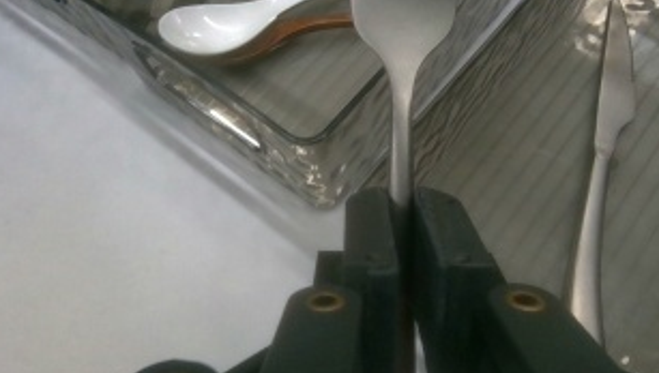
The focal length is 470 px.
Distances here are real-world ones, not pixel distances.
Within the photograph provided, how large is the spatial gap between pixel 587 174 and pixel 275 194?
0.559ft

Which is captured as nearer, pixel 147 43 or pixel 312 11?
pixel 147 43

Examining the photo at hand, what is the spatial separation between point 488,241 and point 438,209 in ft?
0.53

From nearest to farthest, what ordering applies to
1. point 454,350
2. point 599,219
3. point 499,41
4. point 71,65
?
point 454,350 → point 499,41 → point 599,219 → point 71,65

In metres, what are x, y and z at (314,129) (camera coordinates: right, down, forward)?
(-0.008, -0.033, 0.271)

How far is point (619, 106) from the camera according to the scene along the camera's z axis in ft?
0.84

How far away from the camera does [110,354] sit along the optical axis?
0.23 metres

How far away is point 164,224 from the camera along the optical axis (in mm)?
258

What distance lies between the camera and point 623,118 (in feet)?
0.83

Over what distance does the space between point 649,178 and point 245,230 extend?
0.721ft

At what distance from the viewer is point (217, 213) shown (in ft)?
0.84

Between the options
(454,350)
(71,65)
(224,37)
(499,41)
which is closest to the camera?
(454,350)

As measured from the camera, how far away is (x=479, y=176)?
0.819 feet

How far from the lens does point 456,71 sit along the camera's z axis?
7.57 inches

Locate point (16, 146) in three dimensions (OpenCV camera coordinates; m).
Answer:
(-0.185, -0.023, 0.287)

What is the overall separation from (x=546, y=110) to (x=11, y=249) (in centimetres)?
30.6

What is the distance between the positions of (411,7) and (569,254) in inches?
7.10

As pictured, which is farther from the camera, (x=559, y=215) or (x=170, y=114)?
(x=170, y=114)

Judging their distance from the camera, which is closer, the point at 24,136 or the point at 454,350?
the point at 454,350

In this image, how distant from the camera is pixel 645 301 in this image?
0.22 m

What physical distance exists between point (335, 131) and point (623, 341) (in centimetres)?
16.8

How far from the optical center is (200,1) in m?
0.31

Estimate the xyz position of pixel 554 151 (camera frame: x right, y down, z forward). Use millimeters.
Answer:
(125, -20, 252)
